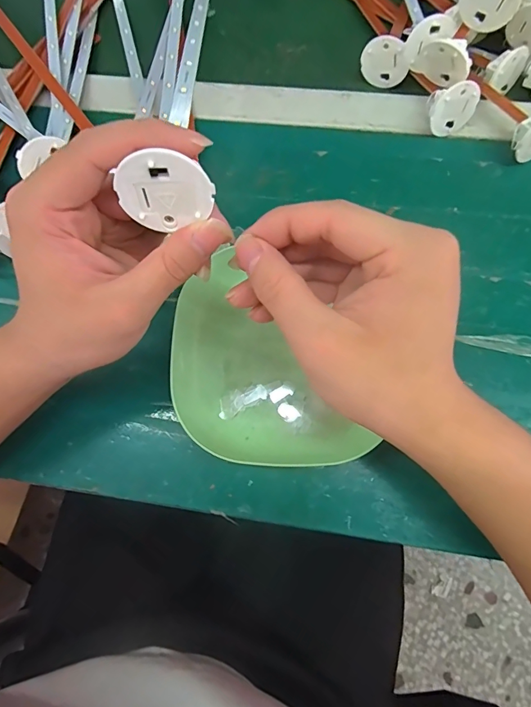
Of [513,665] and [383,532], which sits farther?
[513,665]

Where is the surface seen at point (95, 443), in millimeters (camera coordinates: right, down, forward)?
(-114, 61, 281)

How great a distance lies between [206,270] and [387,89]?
0.896ft

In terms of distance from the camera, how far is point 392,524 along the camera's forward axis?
0.255m

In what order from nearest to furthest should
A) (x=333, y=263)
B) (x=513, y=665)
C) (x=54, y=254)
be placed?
(x=54, y=254), (x=333, y=263), (x=513, y=665)

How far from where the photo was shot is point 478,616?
881mm

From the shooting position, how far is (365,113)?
0.336 metres

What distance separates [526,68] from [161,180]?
345mm

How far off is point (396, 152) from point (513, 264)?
0.124 meters

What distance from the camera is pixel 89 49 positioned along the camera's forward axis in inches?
14.99

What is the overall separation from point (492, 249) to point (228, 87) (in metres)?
0.252

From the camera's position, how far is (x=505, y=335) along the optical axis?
279 millimetres

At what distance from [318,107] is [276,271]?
0.248 m

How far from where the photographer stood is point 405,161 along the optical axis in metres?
0.321

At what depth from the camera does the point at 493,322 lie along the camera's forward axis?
0.282 meters

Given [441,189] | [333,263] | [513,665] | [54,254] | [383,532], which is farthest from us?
[513,665]

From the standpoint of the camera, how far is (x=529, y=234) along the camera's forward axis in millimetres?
296

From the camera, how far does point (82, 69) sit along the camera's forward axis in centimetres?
36.6

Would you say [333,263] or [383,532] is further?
[383,532]

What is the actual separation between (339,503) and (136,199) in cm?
20.6

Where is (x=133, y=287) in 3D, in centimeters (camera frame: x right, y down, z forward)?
(-5.6, -2.8, 17.7)

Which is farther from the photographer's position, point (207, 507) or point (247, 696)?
point (247, 696)

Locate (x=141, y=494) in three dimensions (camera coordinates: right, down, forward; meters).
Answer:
(-0.080, 0.091, 0.270)
